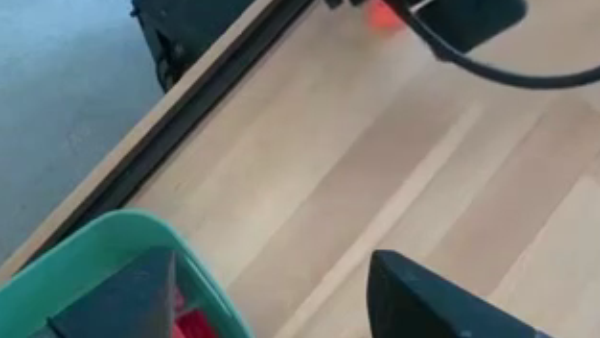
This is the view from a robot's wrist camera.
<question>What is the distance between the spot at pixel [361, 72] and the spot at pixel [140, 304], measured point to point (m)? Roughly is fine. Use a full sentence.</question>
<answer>The spot at pixel [361, 72] and the spot at pixel [140, 304] are 0.44 metres apart.</answer>
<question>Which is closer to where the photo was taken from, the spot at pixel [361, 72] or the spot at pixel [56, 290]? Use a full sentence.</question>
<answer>Comparing the spot at pixel [361, 72] and the spot at pixel [56, 290], the smaller distance from the camera belongs to the spot at pixel [56, 290].</answer>
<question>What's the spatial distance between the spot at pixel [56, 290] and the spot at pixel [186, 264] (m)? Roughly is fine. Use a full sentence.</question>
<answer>The actual distance between the spot at pixel [56, 290] and the spot at pixel [186, 264] is close to 0.10 metres.</answer>
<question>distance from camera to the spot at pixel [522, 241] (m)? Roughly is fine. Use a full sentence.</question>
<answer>The z-distance from the camera to the spot at pixel [522, 241] is 0.47 metres.</answer>
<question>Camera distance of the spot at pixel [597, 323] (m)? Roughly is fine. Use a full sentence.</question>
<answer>In camera coordinates, the spot at pixel [597, 323] has a depth of 0.46 metres.</answer>
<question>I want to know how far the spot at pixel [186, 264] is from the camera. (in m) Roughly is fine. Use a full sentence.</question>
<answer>The depth of the spot at pixel [186, 264] is 0.39 metres.</answer>
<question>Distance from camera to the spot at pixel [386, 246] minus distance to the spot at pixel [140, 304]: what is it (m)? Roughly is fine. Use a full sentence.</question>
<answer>How much farther the spot at pixel [386, 246] is than the spot at pixel [140, 304] from the camera: 0.39 metres.</answer>
